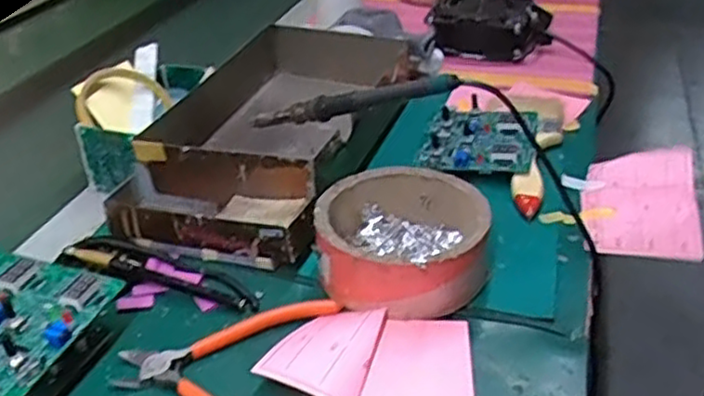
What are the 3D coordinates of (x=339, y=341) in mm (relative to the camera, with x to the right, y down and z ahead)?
(-8, 90, 442)

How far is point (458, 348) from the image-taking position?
1.466ft

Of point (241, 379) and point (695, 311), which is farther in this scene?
point (695, 311)

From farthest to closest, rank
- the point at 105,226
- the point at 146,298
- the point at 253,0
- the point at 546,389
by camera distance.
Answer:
the point at 253,0
the point at 105,226
the point at 146,298
the point at 546,389

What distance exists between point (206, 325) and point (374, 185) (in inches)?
6.54

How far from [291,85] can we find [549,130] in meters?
0.27

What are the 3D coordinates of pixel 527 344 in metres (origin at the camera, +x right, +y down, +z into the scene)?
(0.114, 0.096, 0.459)

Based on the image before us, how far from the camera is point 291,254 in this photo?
50.8 cm

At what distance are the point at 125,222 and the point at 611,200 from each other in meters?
0.39

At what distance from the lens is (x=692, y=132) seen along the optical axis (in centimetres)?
228.9

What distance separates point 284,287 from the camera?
1.686 ft

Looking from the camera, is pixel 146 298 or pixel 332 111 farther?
pixel 332 111

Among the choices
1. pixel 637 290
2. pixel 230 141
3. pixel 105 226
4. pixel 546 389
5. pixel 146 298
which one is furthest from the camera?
pixel 637 290

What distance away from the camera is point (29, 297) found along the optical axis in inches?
18.00

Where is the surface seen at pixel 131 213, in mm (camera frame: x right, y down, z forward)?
(-168, 12, 536)

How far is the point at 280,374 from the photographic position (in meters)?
0.42

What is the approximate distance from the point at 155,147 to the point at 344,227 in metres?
0.16

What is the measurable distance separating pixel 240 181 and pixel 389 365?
0.20m

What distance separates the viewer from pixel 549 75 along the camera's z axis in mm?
816

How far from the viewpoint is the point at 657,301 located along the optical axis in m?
1.43

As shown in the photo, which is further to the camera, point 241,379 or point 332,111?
point 332,111

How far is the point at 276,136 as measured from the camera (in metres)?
0.67

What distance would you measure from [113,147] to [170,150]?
0.07 m
